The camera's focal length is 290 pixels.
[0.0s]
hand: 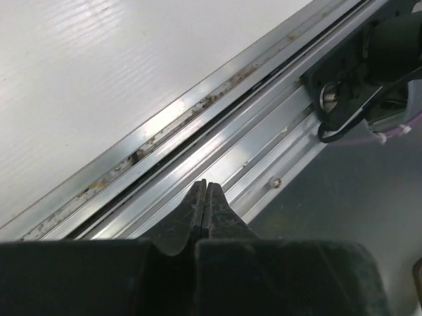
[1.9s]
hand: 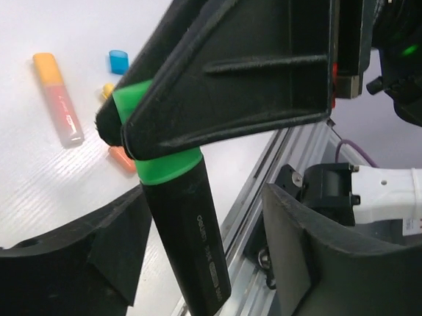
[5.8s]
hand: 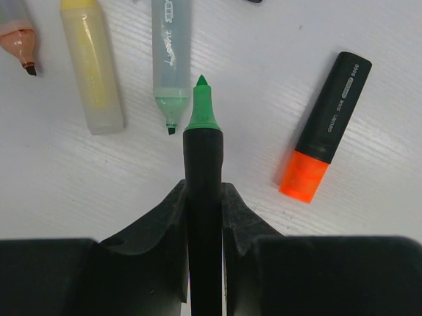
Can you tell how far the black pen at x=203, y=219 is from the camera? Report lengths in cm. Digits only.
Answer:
12.0
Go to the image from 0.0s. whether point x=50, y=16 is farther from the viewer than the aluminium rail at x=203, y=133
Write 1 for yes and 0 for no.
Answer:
0
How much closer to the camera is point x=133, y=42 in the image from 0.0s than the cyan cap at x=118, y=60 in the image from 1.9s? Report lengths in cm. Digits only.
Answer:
20.9
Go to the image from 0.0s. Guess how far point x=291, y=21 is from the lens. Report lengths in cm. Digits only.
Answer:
25.7
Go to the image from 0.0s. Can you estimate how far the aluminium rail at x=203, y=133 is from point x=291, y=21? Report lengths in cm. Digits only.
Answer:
13.2
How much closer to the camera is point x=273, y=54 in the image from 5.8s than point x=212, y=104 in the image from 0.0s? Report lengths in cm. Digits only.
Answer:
4.4
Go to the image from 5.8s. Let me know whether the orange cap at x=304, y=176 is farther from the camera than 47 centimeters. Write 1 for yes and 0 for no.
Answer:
0
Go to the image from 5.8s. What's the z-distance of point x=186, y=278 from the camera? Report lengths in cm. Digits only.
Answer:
10.8
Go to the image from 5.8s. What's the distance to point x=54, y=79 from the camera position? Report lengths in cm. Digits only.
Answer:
19.2
